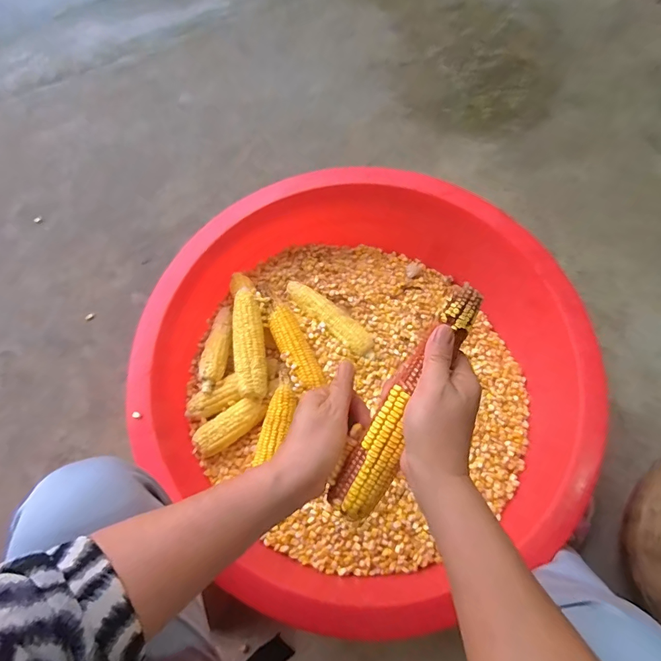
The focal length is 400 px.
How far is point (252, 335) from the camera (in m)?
0.655
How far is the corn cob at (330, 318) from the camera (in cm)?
72.5
